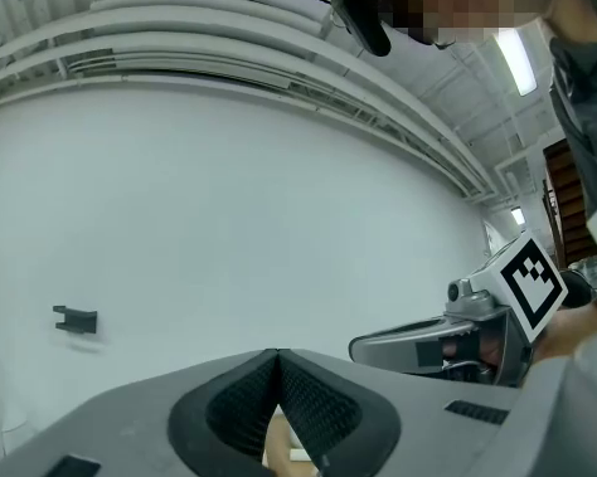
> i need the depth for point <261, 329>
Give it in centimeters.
about 75.6 cm
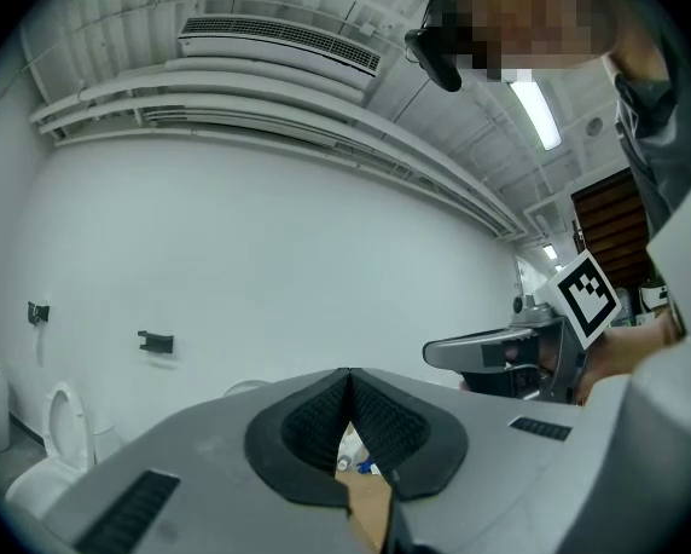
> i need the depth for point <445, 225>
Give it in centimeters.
about 190.8 cm
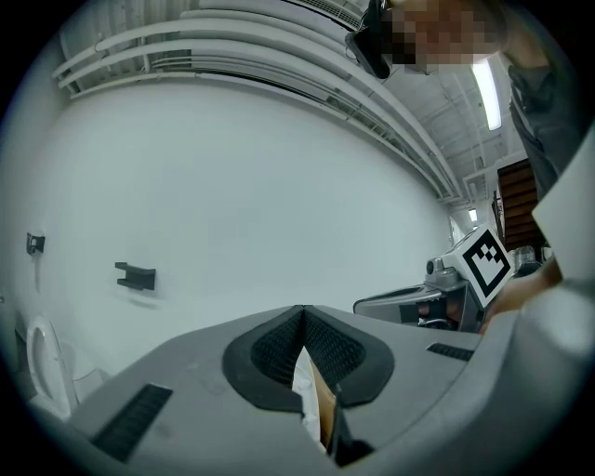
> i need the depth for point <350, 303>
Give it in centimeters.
about 80.7 cm
